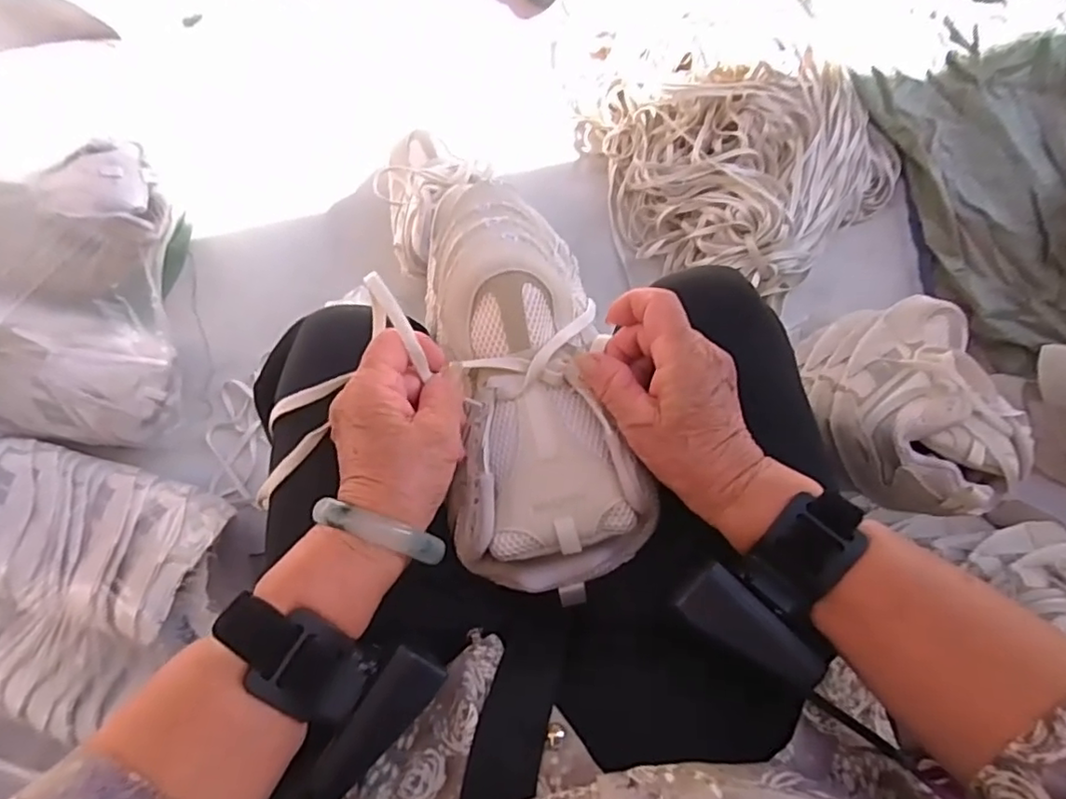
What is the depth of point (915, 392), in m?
0.470
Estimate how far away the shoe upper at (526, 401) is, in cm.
38.0
